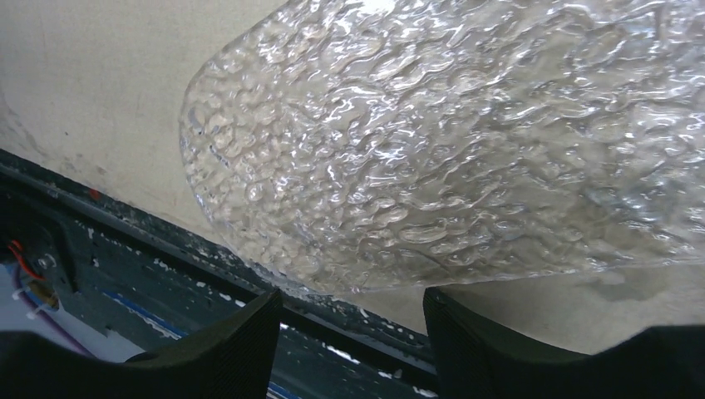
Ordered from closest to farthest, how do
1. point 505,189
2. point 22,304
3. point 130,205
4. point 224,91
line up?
1. point 505,189
2. point 224,91
3. point 130,205
4. point 22,304

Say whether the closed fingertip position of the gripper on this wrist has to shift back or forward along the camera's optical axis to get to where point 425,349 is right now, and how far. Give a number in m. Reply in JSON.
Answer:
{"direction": "forward", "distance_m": 0.020}

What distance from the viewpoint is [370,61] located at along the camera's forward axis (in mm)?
120

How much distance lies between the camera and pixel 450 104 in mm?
115

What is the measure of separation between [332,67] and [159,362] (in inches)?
4.04

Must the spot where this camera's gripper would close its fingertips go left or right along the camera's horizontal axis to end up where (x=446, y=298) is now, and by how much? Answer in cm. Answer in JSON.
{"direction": "right", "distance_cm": 3.3}

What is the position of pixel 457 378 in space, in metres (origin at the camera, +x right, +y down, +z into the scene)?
(0.026, 0.046, 0.095)

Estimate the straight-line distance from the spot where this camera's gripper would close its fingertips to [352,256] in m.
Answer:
0.020

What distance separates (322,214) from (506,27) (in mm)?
98

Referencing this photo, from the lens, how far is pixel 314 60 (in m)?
0.129

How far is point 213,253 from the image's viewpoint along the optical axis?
0.212 metres

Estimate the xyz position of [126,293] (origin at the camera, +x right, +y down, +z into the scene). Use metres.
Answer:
(-0.182, 0.070, 0.279)

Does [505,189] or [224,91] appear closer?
[505,189]

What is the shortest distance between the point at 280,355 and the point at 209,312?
58 mm

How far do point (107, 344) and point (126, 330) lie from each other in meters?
0.066

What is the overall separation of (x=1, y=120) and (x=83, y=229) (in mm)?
96

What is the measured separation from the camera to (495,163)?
0.381 ft

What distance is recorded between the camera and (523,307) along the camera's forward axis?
0.439 feet

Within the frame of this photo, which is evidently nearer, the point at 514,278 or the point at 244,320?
the point at 244,320

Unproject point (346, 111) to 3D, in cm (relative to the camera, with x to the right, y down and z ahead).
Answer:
(-0.5, -3.4, 13.2)

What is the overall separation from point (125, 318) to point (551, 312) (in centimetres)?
31.4

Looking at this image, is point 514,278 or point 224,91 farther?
point 224,91

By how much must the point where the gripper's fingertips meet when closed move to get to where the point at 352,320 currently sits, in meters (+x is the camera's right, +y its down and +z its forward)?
(-0.001, 0.022, 0.035)

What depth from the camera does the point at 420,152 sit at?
0.126 meters

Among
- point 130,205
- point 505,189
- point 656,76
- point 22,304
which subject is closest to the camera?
point 656,76

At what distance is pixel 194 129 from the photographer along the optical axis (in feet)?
0.567

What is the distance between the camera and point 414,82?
117mm
